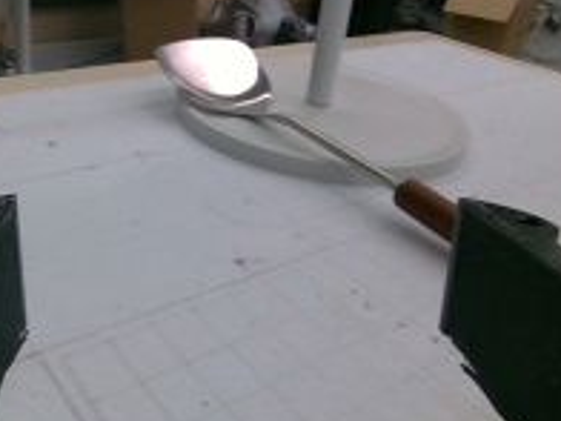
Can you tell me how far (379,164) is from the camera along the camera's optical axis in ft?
1.274

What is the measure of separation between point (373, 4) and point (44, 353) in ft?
8.427

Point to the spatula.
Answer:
(284, 113)

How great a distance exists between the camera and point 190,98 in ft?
1.407

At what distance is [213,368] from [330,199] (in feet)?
0.514

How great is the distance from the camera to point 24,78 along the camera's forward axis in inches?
18.31

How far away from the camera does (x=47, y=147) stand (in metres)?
0.361

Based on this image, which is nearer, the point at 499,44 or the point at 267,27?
the point at 267,27

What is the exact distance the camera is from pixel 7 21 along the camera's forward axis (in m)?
2.143

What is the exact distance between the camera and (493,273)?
99mm

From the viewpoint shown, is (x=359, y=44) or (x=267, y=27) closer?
(x=359, y=44)

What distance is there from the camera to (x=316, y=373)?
238mm

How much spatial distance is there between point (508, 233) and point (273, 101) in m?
0.371

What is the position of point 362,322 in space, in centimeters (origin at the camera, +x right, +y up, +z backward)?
(3.3, -4.7, -27.0)

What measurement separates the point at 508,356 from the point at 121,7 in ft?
7.766

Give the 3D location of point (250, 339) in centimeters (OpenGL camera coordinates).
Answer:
(-1.3, -5.1, -24.7)

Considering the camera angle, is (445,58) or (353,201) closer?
(353,201)

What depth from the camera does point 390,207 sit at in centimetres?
36.6
